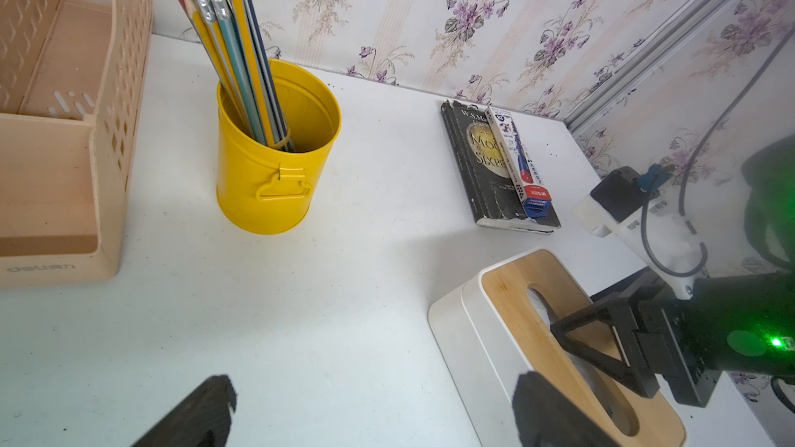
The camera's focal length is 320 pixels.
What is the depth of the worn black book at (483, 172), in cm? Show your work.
Physical size: about 21.4 cm
Opposite edges: (442, 116), (526, 231)
Apparent size = sqrt((526 - 442)^2 + (231 - 116)^2) = 142 px
Depth = focal length * physical size / apparent size = 320 * 21.4 / 142 = 48.2 cm
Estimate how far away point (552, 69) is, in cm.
64.5
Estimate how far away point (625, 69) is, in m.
0.676
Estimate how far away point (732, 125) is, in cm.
56.0
